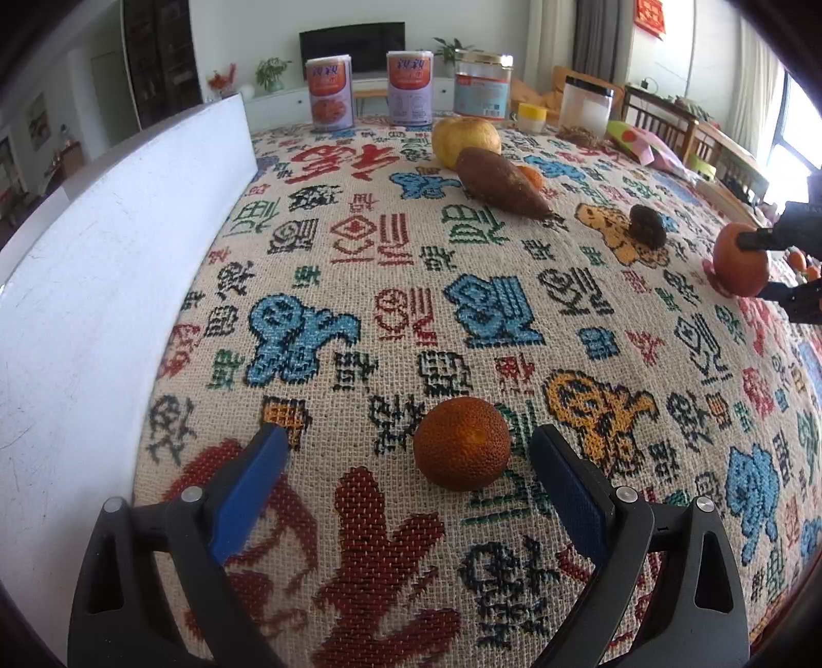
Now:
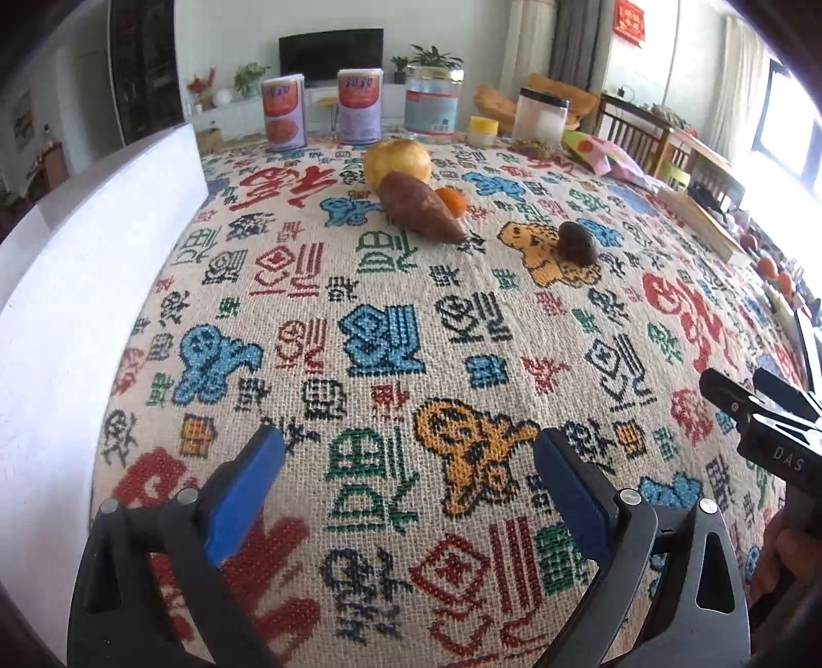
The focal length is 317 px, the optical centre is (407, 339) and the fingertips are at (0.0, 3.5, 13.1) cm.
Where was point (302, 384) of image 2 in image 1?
[415, 357]
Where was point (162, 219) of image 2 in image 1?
[209, 190]
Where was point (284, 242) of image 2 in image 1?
[360, 212]
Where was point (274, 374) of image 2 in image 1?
[378, 347]
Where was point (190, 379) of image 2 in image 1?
[267, 356]
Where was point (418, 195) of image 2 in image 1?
[503, 170]
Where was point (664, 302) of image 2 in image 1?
[722, 286]
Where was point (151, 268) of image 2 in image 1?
[201, 242]
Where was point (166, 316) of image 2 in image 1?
[225, 287]
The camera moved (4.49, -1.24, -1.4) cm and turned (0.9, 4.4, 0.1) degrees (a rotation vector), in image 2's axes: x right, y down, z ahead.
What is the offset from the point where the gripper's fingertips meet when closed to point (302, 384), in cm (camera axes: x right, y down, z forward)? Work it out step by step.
Same point in image 1: (415, 357)
Lens distortion: small
With the camera's turn undone = (415, 357) rotated by (-0.9, -4.4, -0.1) degrees = (391, 362)
Disparity in x = 391 − 302 = 89 px
Pixels from centre = 391 − 407 = -16 px
Depth = (focal length × move right − pixels from centre × move ahead) / disparity = (317 × 4.49 − (-16) × (-1.4)) / 89 = (1423.33 − 22.4) / 89 = 1400.93 / 89 = 15.7 cm
Right of the camera ≈ -5.5 cm
Down from the camera ≈ 2.4 cm
From the fingertips = (right, down, depth) − fingertips = (-5.5, 2.4, 15.7) − (0.0, 3.5, 13.1) = (-5.5, -1.1, 2.6) cm
Is that point where the fingertips would close? no
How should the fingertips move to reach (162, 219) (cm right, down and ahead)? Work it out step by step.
Same point in image 1: (209, 190)
Lens distortion: large, but it mostly cancels out here
With the camera's turn undone = (209, 190) rotated by (-0.9, -4.4, -0.1) degrees = (175, 189)
Disparity in y = 189 − 219 = -30 px
Pixels from centre = 189 − 339 = -150 px
Depth = (focal length × move down − pixels from centre × move ahead) / disparity = (317 × (-1.24) − (-150) × (-1.4)) / (-30) = (-393.08 − 210) / (-30) = -603.08 / (-30) = 20.1 cm
Right of the camera ≈ -21.5 cm
Down from the camera ≈ -10.5 cm
From the fingertips = (right, down, depth) − fingertips = (-21.5, -10.5, 20.1) − (0.0, 3.5, 13.1) = (-21.5, -14.0, 7.0) cm
Is that point where the fingertips would close? no
